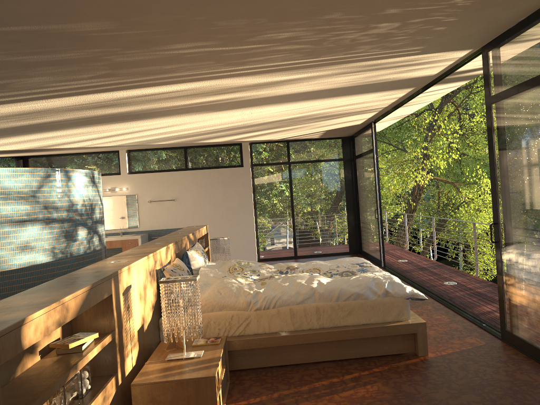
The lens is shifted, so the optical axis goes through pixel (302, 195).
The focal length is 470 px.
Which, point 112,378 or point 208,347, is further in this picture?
point 208,347

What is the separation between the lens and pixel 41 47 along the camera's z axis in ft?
6.34

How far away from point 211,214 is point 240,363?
239 inches

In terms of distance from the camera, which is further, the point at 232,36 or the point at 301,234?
the point at 301,234

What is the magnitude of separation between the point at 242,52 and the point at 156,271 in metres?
1.97

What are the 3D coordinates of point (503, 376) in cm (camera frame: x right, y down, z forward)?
(139, 125, 321)

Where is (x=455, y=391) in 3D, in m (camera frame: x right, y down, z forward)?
(1.00, 1.28, 3.04)

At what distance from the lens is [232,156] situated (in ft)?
31.6

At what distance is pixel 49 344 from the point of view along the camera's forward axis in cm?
235

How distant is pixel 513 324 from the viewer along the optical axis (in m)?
3.73

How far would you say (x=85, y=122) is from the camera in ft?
11.1

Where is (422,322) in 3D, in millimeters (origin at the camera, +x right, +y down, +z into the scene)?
(949, 1013, 3704)

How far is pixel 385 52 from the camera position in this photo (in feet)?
11.0

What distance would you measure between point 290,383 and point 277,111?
2.63 m

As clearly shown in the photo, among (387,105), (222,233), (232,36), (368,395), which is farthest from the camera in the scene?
(222,233)

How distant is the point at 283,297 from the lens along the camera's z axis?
3755mm

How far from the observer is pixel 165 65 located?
8.29 feet

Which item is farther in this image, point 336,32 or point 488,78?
point 488,78

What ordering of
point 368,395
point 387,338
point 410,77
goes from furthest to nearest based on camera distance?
point 410,77 → point 387,338 → point 368,395

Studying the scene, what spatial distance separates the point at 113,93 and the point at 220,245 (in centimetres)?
345

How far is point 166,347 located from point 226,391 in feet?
1.70

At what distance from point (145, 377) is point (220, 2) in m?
2.11

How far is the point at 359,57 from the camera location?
332 centimetres
